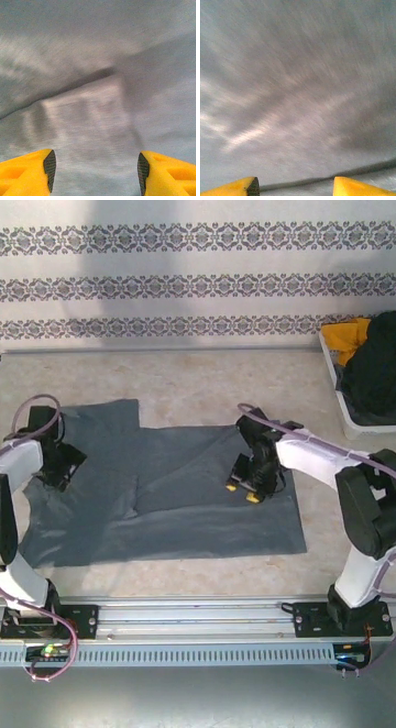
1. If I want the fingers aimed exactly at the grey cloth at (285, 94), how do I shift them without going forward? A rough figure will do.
left 5 millimeters, up 39 millimeters
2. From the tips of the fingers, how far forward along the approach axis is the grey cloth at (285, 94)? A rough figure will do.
26 millimeters
